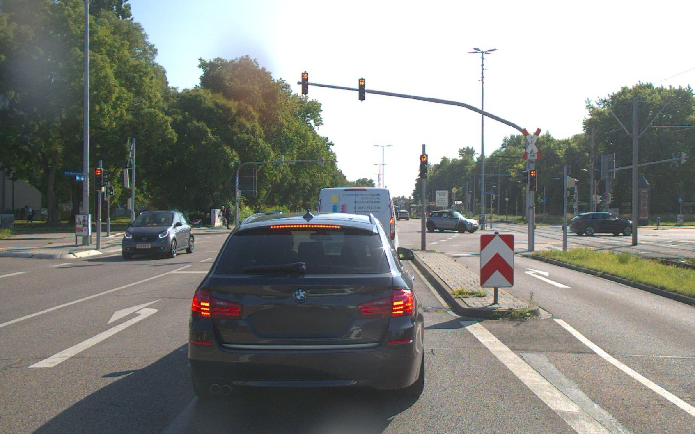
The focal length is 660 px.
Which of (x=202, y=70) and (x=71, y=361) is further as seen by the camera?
(x=202, y=70)

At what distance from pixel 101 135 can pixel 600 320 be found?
50604 mm

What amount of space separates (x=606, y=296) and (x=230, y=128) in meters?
49.2

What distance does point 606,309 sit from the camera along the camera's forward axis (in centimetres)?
1022

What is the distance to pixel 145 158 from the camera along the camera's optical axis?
5789 cm

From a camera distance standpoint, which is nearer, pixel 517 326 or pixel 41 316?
pixel 517 326

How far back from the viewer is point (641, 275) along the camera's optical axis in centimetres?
1459

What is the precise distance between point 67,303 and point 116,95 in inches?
1560

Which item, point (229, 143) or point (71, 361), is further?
point (229, 143)

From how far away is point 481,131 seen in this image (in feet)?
180

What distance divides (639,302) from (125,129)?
49476 millimetres

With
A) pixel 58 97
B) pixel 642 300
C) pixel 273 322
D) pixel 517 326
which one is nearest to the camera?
pixel 273 322

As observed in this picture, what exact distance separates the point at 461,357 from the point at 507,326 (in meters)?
2.14

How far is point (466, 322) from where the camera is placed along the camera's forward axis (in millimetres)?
9216

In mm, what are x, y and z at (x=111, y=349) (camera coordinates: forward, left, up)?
(7456, 2607, -1403)

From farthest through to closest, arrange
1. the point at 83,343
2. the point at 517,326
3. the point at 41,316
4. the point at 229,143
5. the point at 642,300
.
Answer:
1. the point at 229,143
2. the point at 642,300
3. the point at 41,316
4. the point at 517,326
5. the point at 83,343

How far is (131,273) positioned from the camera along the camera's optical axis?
1714cm

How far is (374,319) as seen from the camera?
15.0 ft

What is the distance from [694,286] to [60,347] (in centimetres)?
1082

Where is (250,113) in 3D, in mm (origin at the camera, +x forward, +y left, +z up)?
(60530, 8822, 8969)

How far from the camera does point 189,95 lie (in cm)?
5832

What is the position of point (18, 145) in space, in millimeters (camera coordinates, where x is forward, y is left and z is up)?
(55590, 27135, 5630)

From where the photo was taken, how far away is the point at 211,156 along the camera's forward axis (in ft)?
181
